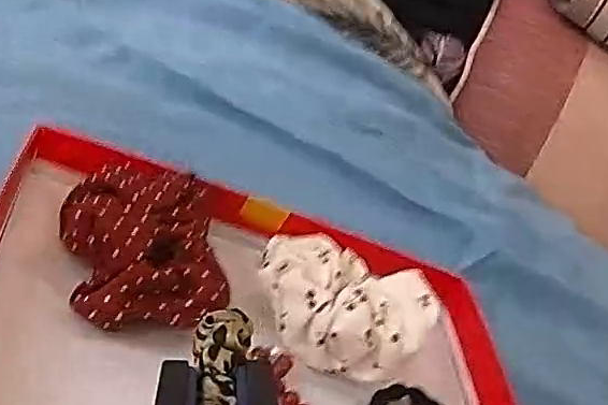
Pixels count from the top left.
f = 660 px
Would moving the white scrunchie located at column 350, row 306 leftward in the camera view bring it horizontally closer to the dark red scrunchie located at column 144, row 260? yes
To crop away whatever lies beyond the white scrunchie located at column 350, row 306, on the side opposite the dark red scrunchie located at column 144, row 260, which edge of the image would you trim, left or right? right
